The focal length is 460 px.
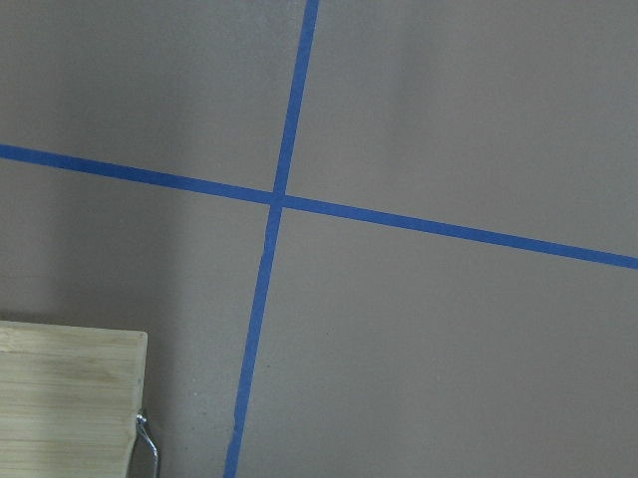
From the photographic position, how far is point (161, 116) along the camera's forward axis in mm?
349

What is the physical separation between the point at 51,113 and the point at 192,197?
4.65 inches

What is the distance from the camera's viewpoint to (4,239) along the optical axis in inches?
13.45

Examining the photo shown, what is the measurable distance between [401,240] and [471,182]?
0.08m

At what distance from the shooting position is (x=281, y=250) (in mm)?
371

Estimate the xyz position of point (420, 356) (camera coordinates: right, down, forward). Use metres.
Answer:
(0.087, 0.102, 0.395)

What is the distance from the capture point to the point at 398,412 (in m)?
0.40

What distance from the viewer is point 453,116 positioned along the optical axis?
381 millimetres

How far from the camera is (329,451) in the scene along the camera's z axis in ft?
1.28

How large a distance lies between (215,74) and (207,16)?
4.3 cm

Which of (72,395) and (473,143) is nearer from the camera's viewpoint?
(72,395)

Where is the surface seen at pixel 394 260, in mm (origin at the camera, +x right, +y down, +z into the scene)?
(63, 19, 385)

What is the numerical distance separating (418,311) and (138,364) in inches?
8.97

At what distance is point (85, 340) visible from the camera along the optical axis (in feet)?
1.11

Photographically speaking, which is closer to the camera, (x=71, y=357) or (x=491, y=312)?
(x=71, y=357)

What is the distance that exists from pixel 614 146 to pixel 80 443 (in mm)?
502

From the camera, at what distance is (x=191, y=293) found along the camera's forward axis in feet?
1.20

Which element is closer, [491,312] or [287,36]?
[287,36]

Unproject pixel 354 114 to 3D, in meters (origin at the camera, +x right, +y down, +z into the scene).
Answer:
(0.028, -0.099, 0.369)

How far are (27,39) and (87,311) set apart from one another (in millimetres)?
205

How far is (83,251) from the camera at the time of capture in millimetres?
350
